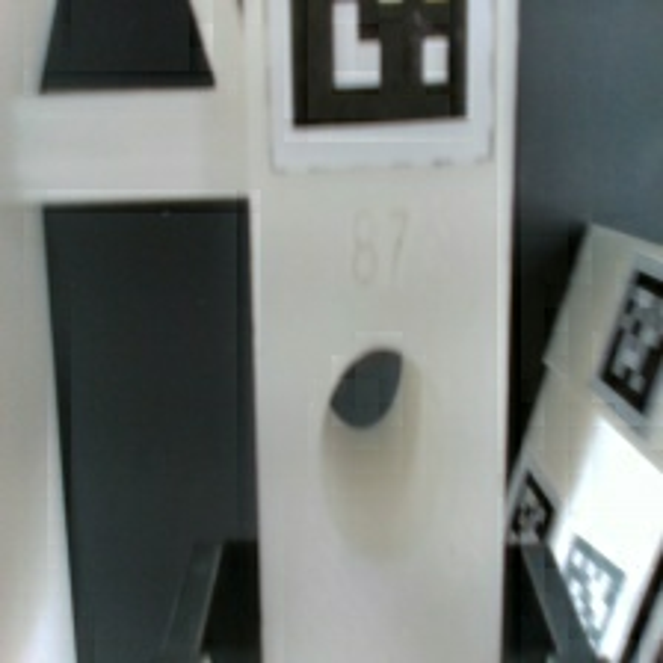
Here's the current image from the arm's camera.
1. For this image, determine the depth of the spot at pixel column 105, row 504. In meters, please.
0.160 m
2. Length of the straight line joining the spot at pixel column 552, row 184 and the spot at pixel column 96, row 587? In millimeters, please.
174 mm
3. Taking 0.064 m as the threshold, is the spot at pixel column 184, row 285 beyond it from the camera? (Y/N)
Y
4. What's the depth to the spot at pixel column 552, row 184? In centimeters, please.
15.7 cm
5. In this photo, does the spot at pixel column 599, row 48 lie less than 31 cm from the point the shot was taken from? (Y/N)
Y
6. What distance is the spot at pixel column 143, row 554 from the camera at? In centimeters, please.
16.3 cm
